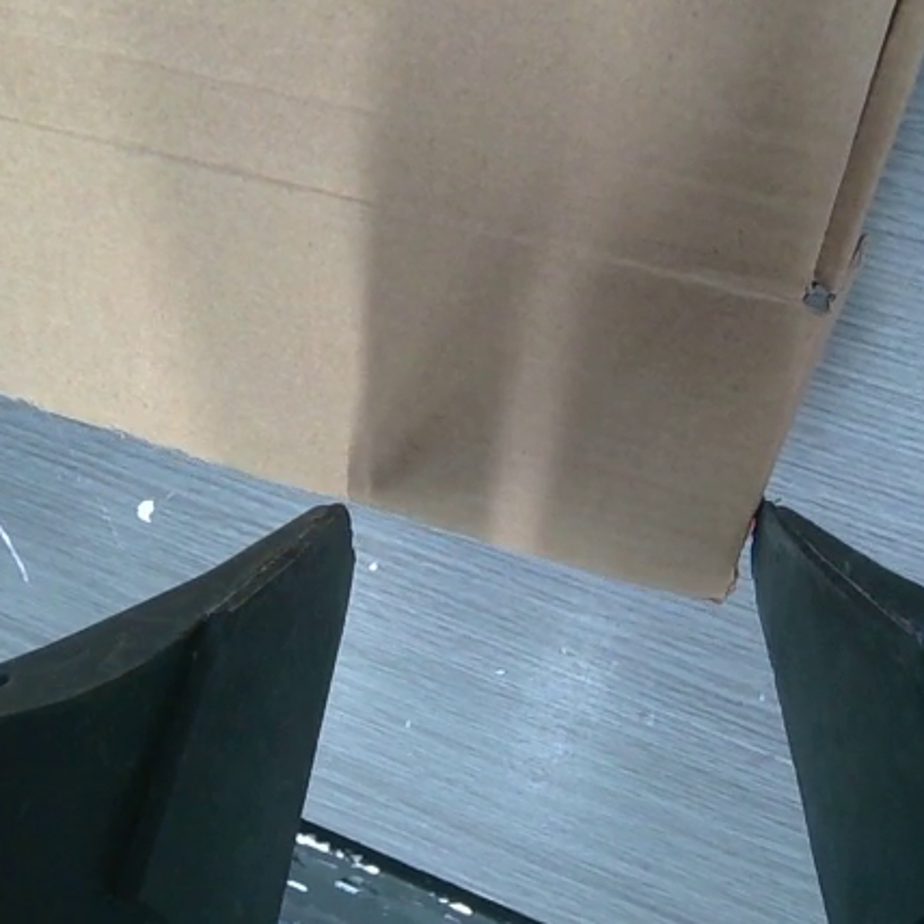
What lateral offset separates the box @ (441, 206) from the gripper's fingertips? (in millimetres) Leave out the unit. Use signs: + is right.
-15

How far in front of the tool tip does the box sit along the gripper's axis, ignoring sideways offset? (in millimetres) Leave out the unit.
22

